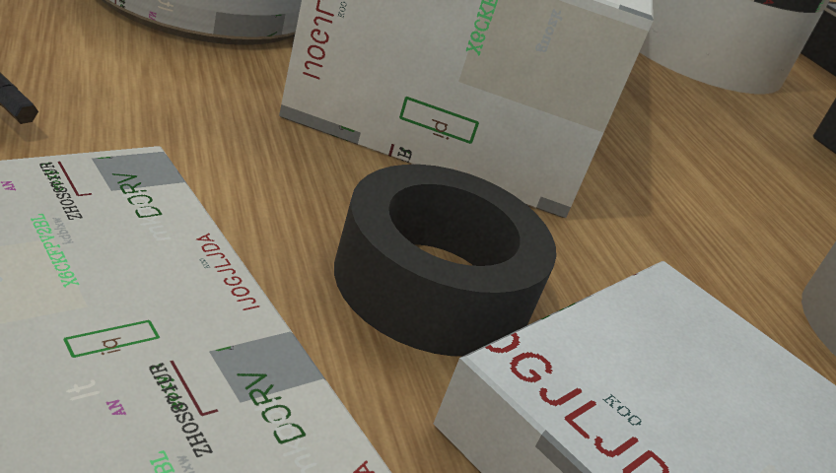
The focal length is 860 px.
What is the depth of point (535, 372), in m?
0.164
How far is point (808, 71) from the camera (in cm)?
44.6
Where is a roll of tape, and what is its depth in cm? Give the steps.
Location: (428, 284)
Edges: (343, 228), (540, 293)
Span in the image = √((540 − 343)² + (293 − 228)²) = 207 px
Real span ≈ 4.7 cm
Depth = focal length × real span ÷ span in the image = 860 × 4.7 ÷ 207 = 19.5 cm
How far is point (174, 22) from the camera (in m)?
0.278
